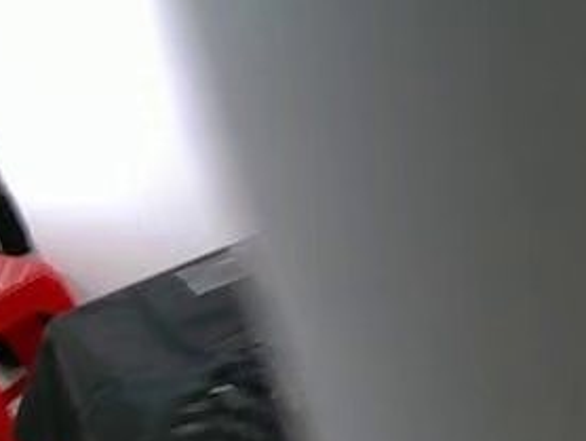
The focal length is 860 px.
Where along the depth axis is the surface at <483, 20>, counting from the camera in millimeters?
42
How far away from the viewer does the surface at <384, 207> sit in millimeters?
48
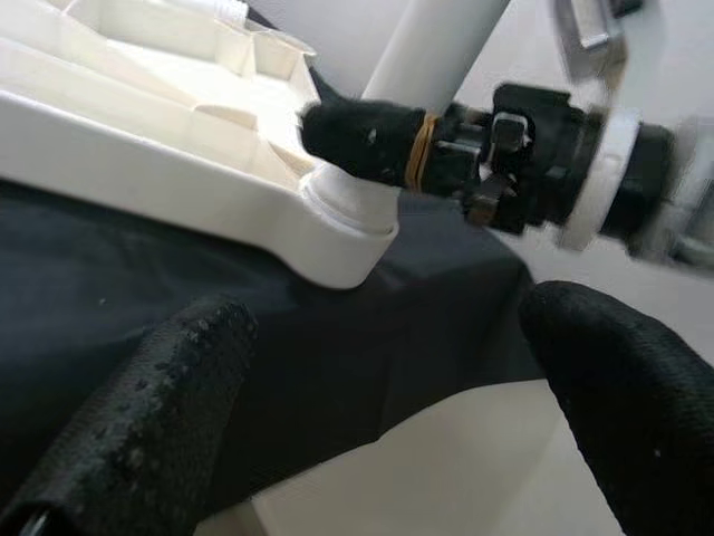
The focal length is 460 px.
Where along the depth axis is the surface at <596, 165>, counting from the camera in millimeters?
156
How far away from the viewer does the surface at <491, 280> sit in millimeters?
348
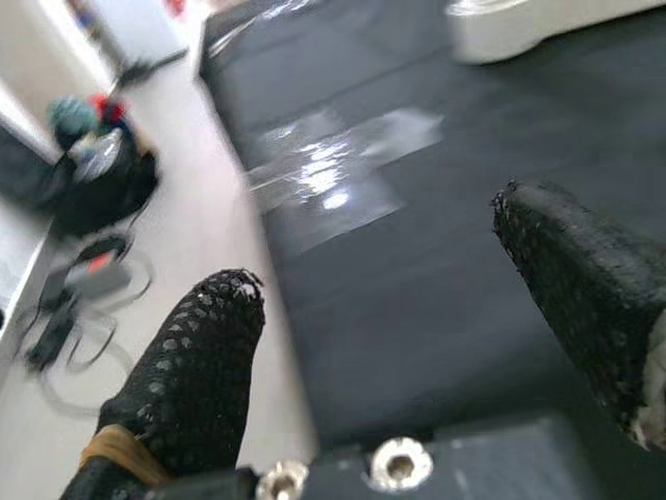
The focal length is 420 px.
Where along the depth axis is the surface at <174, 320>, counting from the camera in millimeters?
79
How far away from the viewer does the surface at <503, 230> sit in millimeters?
102
